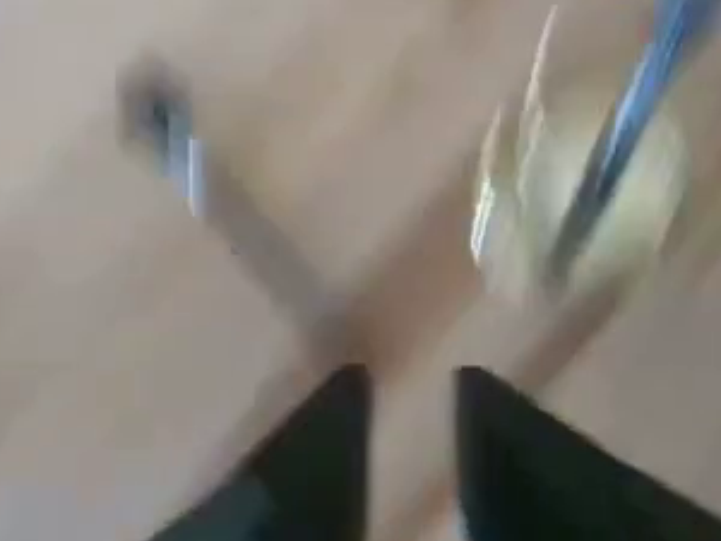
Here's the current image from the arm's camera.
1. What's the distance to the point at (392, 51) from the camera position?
30.6 cm.
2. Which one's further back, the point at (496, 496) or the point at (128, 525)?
The point at (128, 525).
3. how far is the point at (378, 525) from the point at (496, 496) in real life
22.2 cm.
